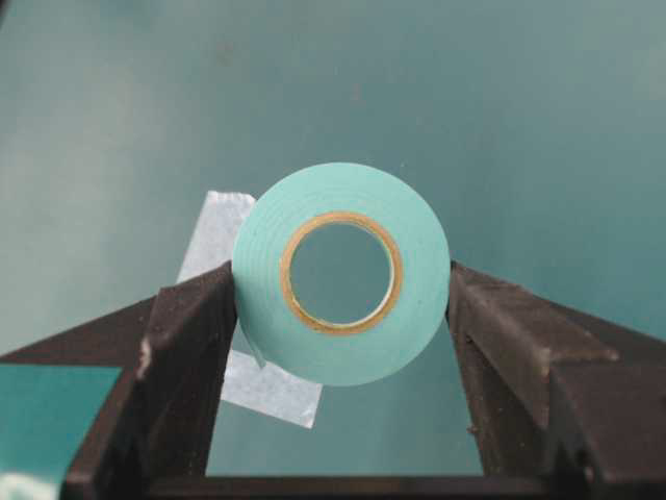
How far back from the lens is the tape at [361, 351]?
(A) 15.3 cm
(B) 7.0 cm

A

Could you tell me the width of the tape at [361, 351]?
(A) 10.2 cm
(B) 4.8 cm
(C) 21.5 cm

B

